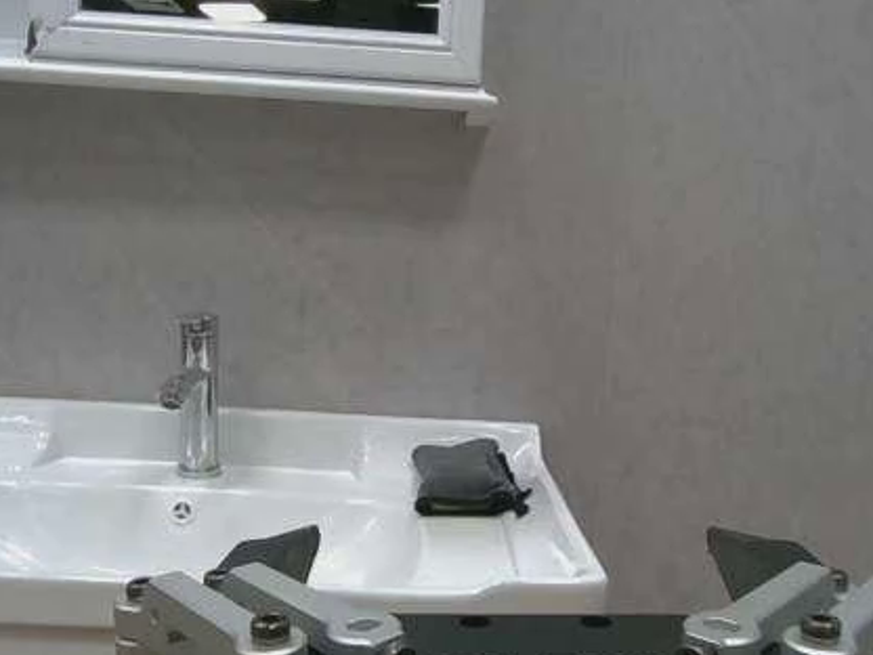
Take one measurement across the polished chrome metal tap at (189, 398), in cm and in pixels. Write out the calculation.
Actual size ≈ 18.9 cm
Endpoints: (187, 316), (192, 477)
Size in pixels = √((192 - 187)² + (477 - 316)²) = 161 px
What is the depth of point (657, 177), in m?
1.00
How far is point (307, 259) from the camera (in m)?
1.00
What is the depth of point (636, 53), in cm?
98.4
